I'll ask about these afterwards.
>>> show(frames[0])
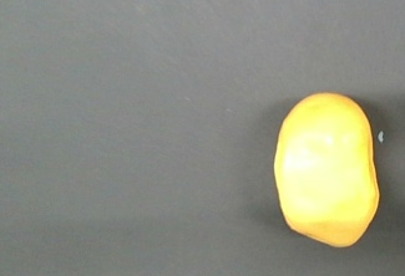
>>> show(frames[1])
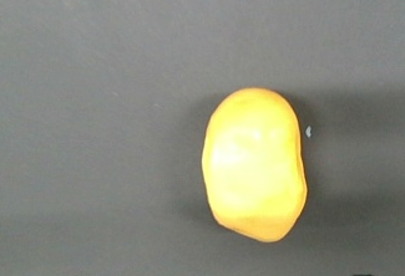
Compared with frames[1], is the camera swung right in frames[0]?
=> no
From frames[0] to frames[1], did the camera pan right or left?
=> right
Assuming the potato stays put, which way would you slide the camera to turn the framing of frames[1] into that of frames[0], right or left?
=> left
